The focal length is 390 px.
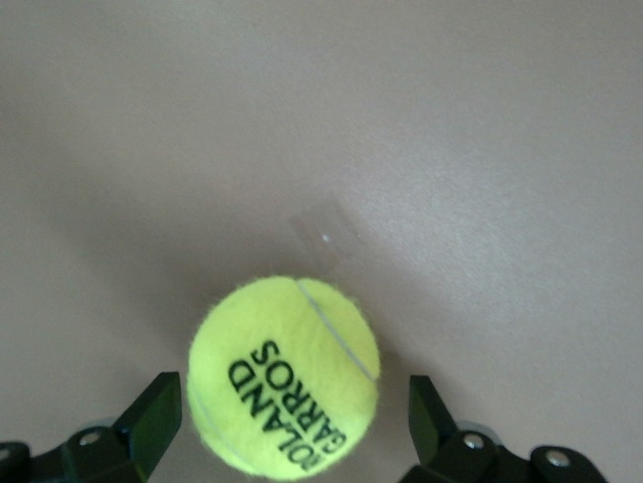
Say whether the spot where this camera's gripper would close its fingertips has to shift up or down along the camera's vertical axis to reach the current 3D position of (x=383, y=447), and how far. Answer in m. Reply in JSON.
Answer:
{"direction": "down", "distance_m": 0.031}

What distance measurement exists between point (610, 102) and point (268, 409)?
0.602ft

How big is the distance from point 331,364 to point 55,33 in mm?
206

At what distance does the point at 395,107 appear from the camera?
17.3cm

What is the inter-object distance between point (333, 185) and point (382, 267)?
0.140ft

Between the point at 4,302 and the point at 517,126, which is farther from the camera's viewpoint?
the point at 4,302

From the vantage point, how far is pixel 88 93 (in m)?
0.187

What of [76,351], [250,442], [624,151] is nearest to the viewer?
[250,442]

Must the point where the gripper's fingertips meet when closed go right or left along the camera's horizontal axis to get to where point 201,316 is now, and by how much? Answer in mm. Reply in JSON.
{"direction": "left", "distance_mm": 46}

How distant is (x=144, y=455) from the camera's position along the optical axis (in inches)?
4.68

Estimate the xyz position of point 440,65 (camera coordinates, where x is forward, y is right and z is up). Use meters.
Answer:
(0.172, 0.052, 0.079)

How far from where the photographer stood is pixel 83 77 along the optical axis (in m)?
0.187

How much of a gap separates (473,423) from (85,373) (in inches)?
7.11

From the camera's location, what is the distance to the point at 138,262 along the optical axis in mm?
183

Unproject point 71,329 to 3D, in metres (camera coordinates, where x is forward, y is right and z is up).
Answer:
(0.186, -0.122, -0.042)

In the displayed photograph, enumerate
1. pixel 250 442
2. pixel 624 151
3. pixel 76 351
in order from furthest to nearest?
pixel 76 351 → pixel 624 151 → pixel 250 442

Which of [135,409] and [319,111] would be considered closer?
[135,409]

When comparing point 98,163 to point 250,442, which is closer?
point 250,442

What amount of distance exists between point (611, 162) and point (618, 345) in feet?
0.255

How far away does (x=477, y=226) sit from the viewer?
6.66 inches

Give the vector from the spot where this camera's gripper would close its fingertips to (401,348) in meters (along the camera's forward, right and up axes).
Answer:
(0.008, 0.045, 0.013)

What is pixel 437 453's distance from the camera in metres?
0.101

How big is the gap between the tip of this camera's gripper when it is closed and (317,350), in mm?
54

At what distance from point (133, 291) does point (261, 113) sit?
0.103 meters

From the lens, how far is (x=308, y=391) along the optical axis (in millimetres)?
114

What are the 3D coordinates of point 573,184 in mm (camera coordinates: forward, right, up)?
(166, 107, 25)

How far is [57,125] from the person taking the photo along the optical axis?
188mm
